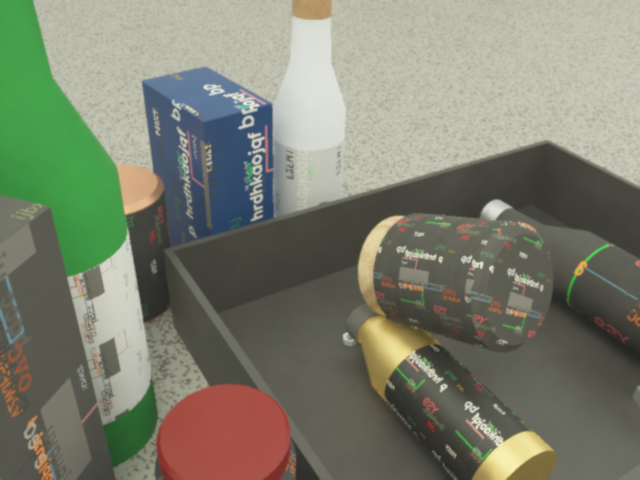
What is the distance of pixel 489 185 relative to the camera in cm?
62.3

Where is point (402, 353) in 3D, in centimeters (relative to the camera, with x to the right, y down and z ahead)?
(5.4, 7.4, 41.7)

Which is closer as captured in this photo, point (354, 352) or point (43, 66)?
point (43, 66)

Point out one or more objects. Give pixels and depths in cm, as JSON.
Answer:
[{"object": "jar", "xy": [459, 278], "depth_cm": 36.6}, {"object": "bottle", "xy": [588, 274], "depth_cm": 49.1}]

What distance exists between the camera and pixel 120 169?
49.2 centimetres

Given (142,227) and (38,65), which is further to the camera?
(142,227)

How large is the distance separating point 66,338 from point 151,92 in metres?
0.271

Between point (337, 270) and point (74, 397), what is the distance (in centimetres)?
31.2

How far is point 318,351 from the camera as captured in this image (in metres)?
0.488

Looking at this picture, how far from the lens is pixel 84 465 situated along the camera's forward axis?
0.308m

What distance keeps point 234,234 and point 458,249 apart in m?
0.185

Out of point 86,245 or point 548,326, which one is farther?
point 548,326

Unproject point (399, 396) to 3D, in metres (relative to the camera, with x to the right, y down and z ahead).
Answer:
(0.051, 0.099, 0.408)

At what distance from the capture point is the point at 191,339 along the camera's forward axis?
1.536ft

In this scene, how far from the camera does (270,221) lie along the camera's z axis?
50.3cm

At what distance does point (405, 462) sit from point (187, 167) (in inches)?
10.36

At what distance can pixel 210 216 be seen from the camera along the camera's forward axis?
0.486 meters

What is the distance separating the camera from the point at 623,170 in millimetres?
756
